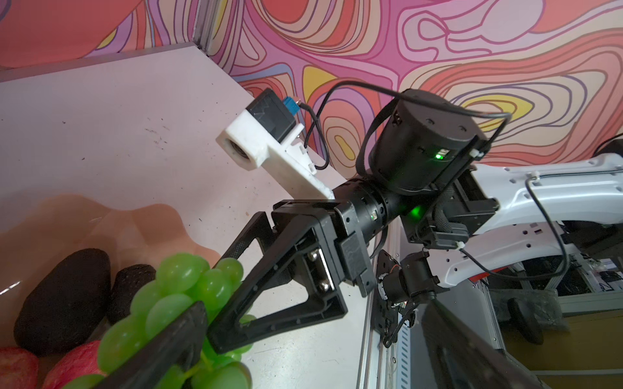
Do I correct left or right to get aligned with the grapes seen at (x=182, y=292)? Left
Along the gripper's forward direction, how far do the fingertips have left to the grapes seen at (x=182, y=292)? Roughly 0.3 inches
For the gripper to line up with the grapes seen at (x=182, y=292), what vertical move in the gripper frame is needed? Up by 0.2 inches
